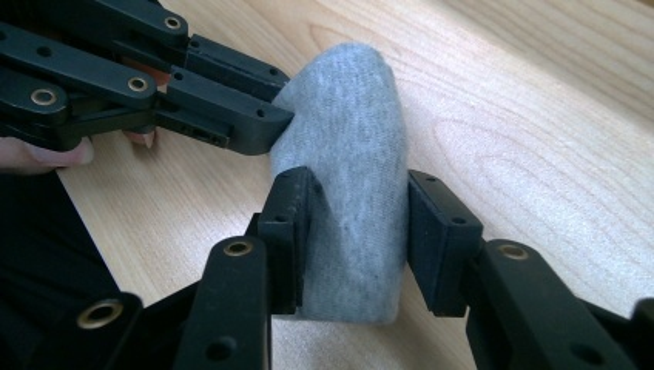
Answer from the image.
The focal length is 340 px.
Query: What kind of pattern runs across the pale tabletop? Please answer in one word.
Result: Woodgrain
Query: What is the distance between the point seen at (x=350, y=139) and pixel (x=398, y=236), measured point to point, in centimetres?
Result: 2.6 centimetres
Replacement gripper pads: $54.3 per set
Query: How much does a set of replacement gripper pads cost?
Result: $54.3 per set
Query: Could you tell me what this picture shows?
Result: Black mechanical gripper jaws hold a soft grey fabric object over a pale wooden surface, while another black gripper touches it from the upper left.
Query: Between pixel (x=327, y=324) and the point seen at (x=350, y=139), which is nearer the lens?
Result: the point seen at (x=350, y=139)
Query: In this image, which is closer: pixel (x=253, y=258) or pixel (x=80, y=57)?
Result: pixel (x=253, y=258)
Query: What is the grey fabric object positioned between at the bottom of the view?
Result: It is between the two black jaws of the gripper.
